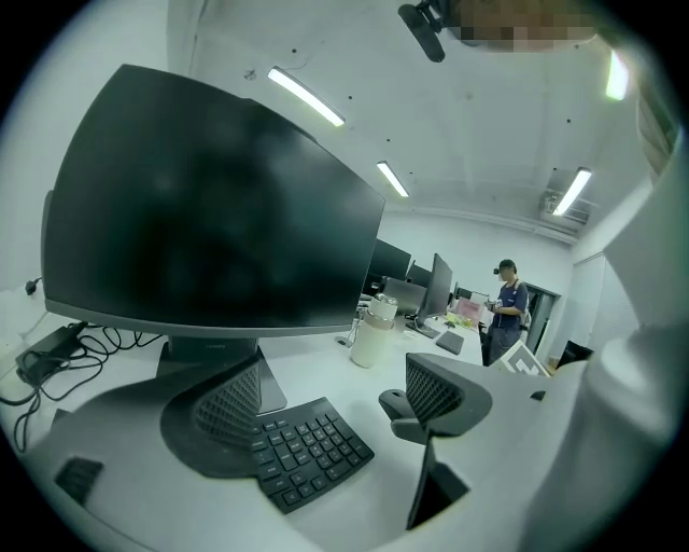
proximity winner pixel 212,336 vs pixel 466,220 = pixel 212,336
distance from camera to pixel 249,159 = 16 cm
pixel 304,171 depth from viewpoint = 21 cm
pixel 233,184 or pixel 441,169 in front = pixel 233,184
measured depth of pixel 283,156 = 19 cm
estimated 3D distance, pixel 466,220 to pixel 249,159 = 439 cm
